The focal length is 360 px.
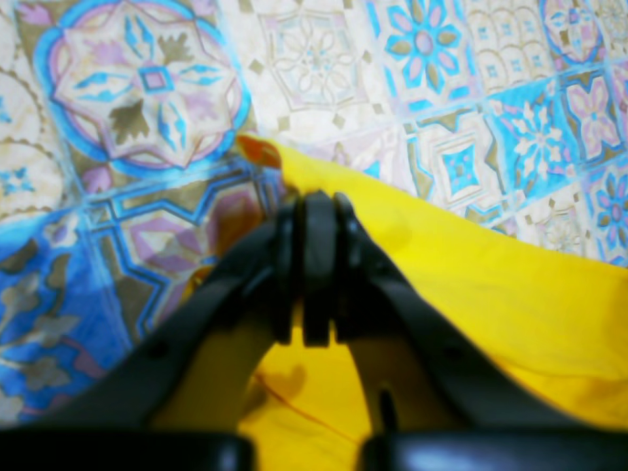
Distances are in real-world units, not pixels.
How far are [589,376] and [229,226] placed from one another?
30.0 cm

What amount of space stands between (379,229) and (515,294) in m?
0.124

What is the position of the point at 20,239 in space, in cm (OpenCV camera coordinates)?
(-11.9, 0.2, 14.3)

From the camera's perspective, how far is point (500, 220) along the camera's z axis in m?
0.259

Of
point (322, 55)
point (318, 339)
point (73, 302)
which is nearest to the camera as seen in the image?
point (318, 339)

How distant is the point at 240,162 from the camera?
0.599 ft

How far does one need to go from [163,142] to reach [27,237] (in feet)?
0.225

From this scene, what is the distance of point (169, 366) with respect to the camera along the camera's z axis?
61mm

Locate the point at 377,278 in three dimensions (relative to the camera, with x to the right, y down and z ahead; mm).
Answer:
(16, 10, 87)

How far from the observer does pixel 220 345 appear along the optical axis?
0.249 feet

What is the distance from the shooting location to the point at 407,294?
0.080m

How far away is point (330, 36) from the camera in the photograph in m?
0.212

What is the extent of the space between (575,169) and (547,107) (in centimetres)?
6.1

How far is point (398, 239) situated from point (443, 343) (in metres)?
0.140

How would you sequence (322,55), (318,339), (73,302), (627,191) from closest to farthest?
(318,339), (73,302), (322,55), (627,191)

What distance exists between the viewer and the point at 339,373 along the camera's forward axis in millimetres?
180

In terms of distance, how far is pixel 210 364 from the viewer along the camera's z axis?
7.1 centimetres

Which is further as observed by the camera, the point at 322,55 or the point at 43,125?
the point at 322,55

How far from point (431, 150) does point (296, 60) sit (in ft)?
0.341

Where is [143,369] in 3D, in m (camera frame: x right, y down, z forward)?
(-0.029, 0.023, 0.060)

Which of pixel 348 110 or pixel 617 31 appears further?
pixel 617 31

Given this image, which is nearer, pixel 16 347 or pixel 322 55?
pixel 16 347

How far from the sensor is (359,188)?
0.198 meters
